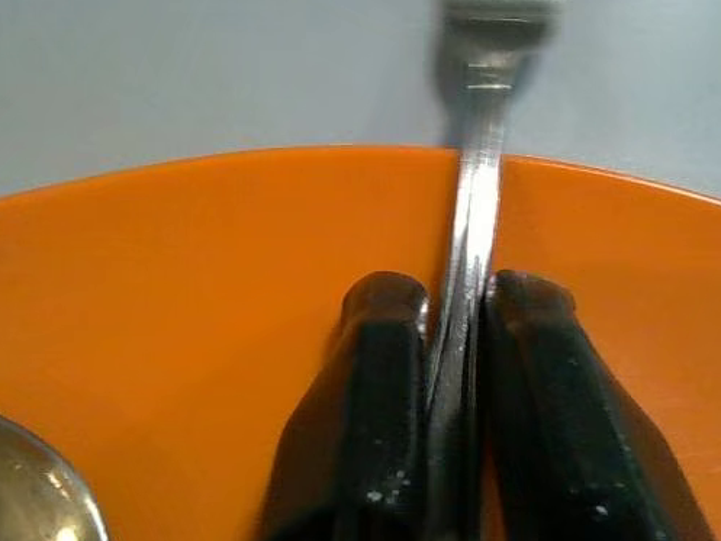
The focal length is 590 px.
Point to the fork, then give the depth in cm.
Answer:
[479,176], 11.2 cm

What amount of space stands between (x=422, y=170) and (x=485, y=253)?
0.071 feet

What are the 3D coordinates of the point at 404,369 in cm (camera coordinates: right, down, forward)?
(0.5, 1.2, 7.0)

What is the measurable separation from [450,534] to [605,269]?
0.186 ft

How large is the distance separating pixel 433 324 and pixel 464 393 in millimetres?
16

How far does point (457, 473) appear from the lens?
3.26 inches

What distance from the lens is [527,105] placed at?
124mm

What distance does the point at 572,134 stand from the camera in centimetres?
12.3

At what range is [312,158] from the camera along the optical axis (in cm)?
12.0

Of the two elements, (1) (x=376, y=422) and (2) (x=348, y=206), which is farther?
(2) (x=348, y=206)

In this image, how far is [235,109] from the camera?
0.141 meters

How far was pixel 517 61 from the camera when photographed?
123 millimetres

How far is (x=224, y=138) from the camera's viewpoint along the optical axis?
0.447 ft

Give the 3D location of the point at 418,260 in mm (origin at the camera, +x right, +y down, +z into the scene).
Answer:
(11, -2, 109)

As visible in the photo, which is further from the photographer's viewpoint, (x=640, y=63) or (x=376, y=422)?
(x=640, y=63)

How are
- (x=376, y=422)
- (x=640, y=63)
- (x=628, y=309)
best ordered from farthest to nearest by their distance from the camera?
(x=640, y=63)
(x=628, y=309)
(x=376, y=422)

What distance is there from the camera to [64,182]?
135 millimetres

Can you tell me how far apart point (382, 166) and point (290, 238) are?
0.023 meters

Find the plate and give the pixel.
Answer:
(198, 274)
